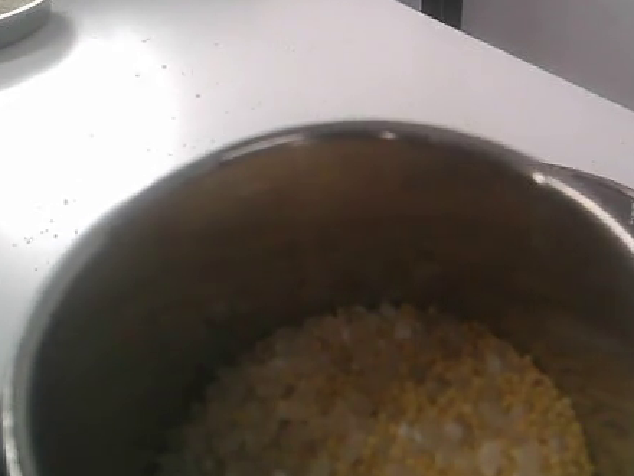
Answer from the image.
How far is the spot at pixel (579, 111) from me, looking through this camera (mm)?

605 mm

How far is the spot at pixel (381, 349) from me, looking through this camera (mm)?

104 mm

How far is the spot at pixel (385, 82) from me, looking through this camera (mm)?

676 mm

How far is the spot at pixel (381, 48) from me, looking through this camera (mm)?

743 mm

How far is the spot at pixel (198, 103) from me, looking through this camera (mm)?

677 mm

